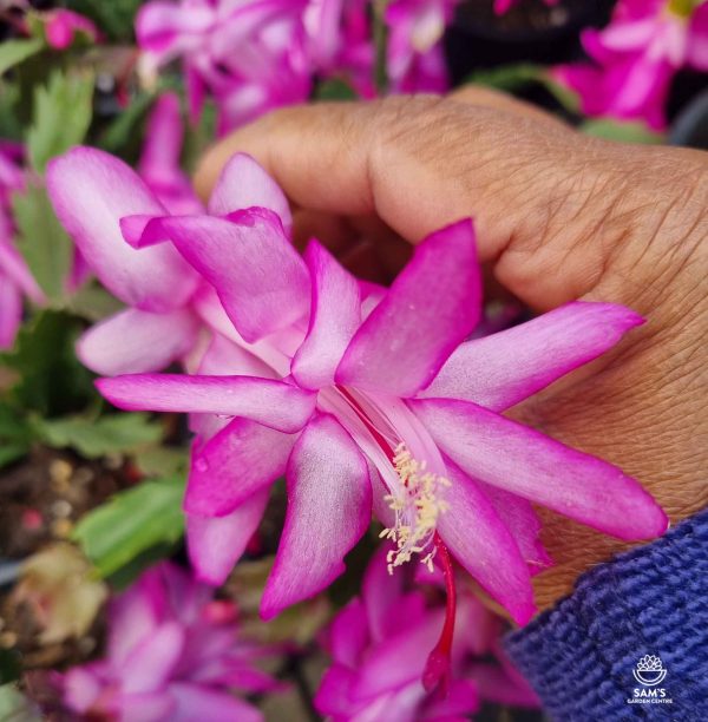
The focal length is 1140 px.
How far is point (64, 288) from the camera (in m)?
0.223
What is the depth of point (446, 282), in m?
0.129
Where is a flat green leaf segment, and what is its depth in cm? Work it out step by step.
Pixel: (99, 433)
Opposite edges: (37, 433), (162, 434)
Span in pixels = √((162 − 37)² + (434 − 433)²) = 125 px
Real span ≈ 2.4 cm
Distance = focal length × real span ÷ span in pixels = 1140 × 2.4 ÷ 125 = 21.9 cm
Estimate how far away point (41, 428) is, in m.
0.222
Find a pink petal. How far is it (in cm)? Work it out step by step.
Pixel: (542, 470)
Opposite edges: (412, 406), (664, 529)
Span in pixels = √((664 − 412)² + (529 − 406)²) = 280 px
Real span ≈ 3.4 cm
Distance = focal length × real span ÷ span in pixels = 1140 × 3.4 ÷ 280 = 13.8 cm
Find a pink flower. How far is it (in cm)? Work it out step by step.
Pixel: (352, 394)
Opposite edges: (54, 201), (649, 536)
Span in pixels = √((649 − 54)² + (536 − 201)²) = 683 px
Real span ≈ 8.6 cm
Distance = focal length × real span ÷ span in pixels = 1140 × 8.6 ÷ 683 = 14.4 cm
